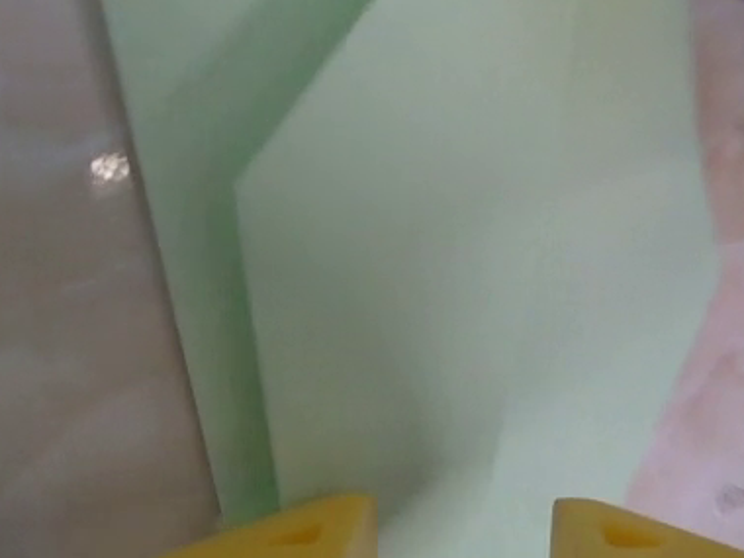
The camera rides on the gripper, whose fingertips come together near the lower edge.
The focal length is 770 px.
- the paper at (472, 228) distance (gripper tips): 4 cm
